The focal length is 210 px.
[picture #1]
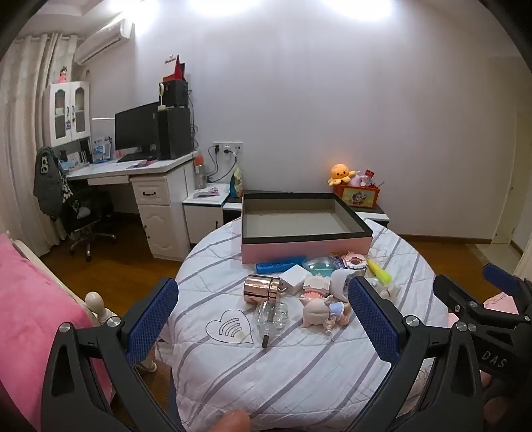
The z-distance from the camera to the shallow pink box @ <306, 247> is 38.9 centimeters.
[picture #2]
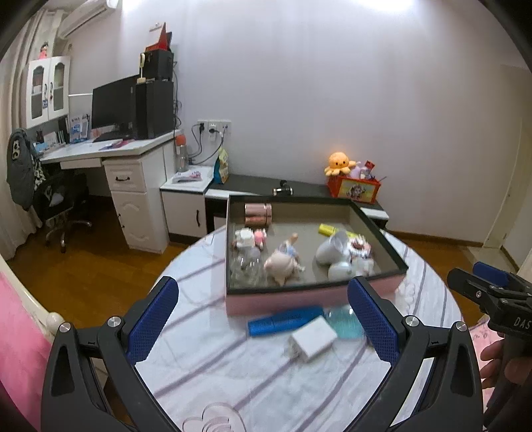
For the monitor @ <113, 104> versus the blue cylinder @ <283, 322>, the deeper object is the monitor.
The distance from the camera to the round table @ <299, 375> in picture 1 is 19.3 centimeters.
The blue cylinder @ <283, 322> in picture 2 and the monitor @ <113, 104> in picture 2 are 168.2 centimeters apart.
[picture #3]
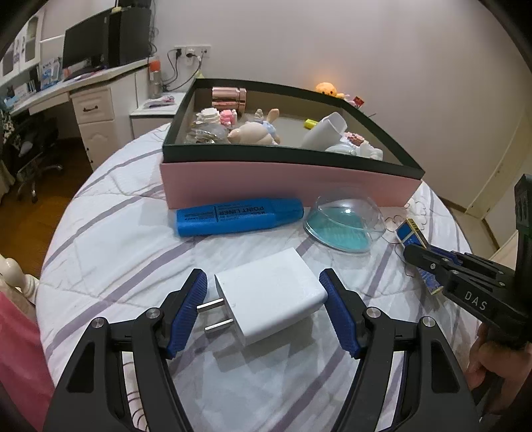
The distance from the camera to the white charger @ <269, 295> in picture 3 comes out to 9.5 centimeters.
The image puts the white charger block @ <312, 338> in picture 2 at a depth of 20.4 centimeters.
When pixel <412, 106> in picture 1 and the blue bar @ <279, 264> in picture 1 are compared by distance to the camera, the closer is the blue bar @ <279, 264> in picture 1.
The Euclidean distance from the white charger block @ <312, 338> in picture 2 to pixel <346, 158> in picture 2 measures 120.2 centimeters.
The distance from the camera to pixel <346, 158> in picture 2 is 117.7 centimeters.
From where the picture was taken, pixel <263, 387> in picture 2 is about 16.4 centimeters away.
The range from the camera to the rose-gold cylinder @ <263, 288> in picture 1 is 29.1 centimeters.
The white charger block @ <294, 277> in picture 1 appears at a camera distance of 33.4 centimeters.
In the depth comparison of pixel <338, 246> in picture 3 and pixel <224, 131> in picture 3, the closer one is pixel <338, 246> in picture 3.
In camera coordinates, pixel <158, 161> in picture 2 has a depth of 108.3 centimeters.
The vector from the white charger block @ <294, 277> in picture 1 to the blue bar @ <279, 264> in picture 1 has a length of 4.9 centimeters.
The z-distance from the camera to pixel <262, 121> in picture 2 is 125.4 centimeters.
